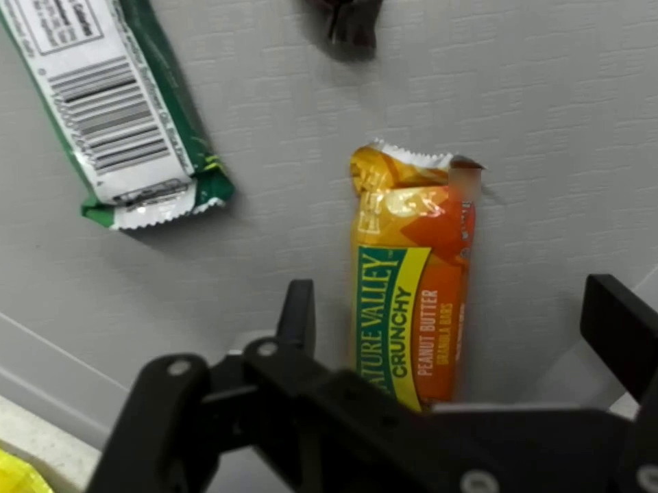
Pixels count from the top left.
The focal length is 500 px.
Question: Report the depth value at the green-and-white bar at x=110, y=124. Roughly is fine.
Answer: 16 centimeters

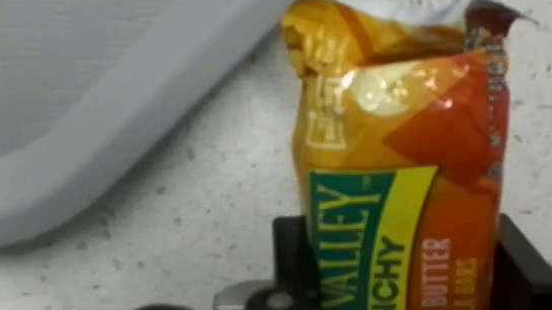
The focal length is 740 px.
Question: Report the depth value at the orange granola bar at x=398, y=212. Roughly is fine.
Answer: 14 centimeters

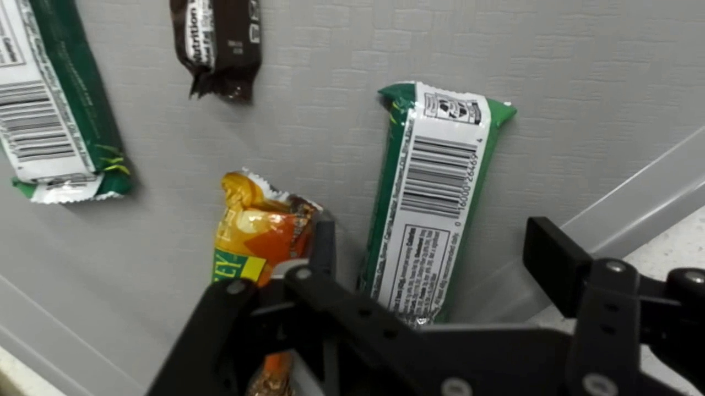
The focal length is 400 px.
Question: Report the depth value at the dark brown bar at x=220, y=44. Roughly is fine.
Answer: 15 centimeters

